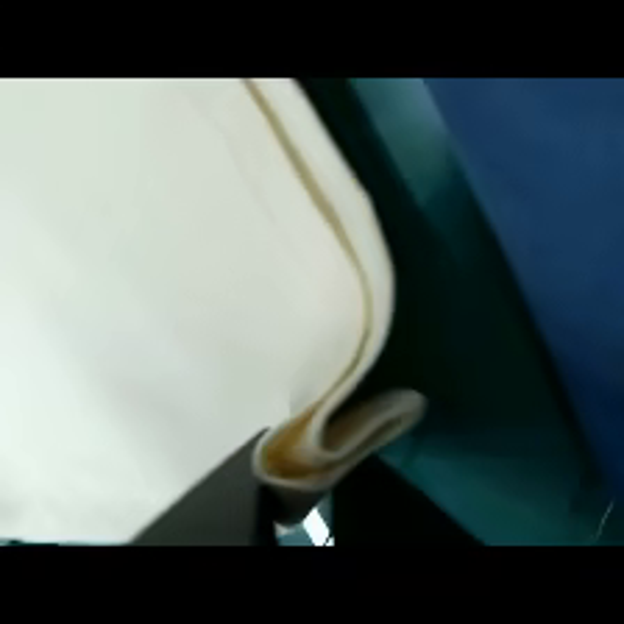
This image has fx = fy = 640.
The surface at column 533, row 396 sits 11.0 centimetres from the camera.
